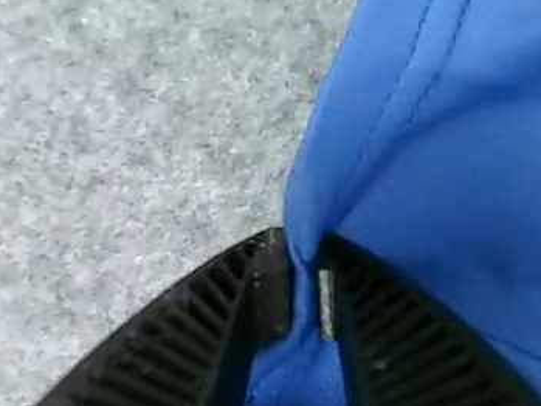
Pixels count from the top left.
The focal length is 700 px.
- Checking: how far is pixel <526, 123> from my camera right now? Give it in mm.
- 132 millimeters
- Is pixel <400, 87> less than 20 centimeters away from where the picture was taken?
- Yes
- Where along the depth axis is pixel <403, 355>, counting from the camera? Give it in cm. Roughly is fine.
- 10 centimeters
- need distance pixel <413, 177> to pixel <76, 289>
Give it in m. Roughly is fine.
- 0.07 meters
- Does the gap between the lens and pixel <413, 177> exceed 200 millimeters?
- No
